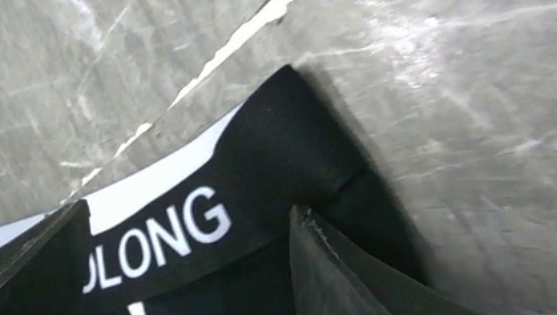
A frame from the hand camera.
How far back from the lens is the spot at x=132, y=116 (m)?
Close to 0.194 m.

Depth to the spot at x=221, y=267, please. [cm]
The camera is 17.1 cm from the spot at x=221, y=267.

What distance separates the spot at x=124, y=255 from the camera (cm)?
About 20.1 cm.

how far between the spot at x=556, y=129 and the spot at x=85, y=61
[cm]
Close to 15.6 cm.

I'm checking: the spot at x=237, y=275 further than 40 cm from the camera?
Nope

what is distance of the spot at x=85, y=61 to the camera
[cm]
Close to 20.5 cm.

